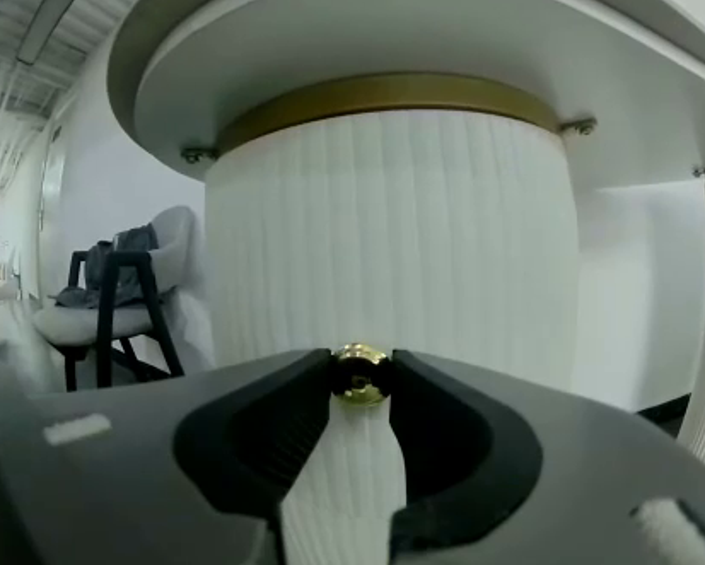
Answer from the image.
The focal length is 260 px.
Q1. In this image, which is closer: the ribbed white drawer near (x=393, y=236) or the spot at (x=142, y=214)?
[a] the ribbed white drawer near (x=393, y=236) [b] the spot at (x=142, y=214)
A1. [a] the ribbed white drawer near (x=393, y=236)

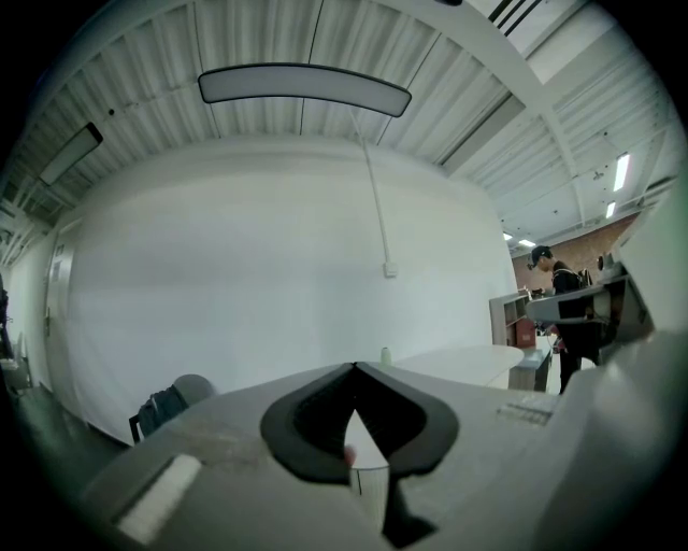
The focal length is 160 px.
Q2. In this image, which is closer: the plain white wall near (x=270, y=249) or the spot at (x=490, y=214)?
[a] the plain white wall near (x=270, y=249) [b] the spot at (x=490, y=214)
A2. [a] the plain white wall near (x=270, y=249)

